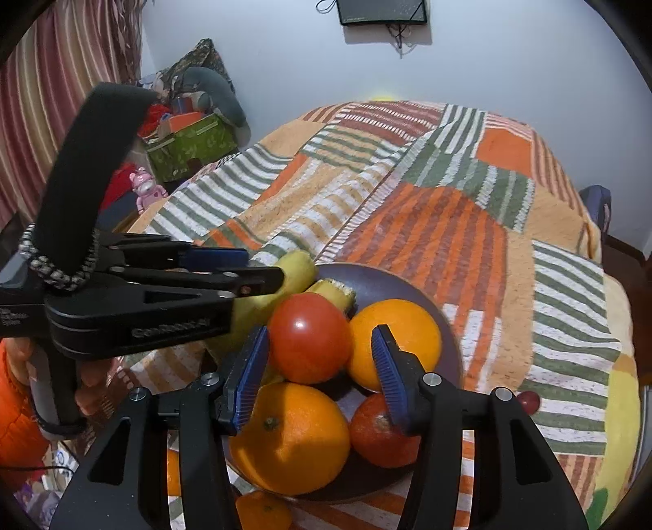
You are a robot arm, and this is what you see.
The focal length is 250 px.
1. depth check: the spot at (187, 129) beyond the spot at (347, 333)? (Y/N)
Y
2. depth of the spot at (170, 151)
(Unit: m) Reply in plain English.
The camera is 1.179 meters from the spot at (170, 151).
3. What's the camera's distance to the spot at (189, 248) in m? Reply in plain English.
Looks like 0.162 meters.
4. what is distance of the spot at (180, 178) to the camera
(Unit: m) Reply in plain English.
About 1.319 meters from the camera.
5. the spot at (297, 325) further than 0.088 meters from cam
(Y/N)
Y
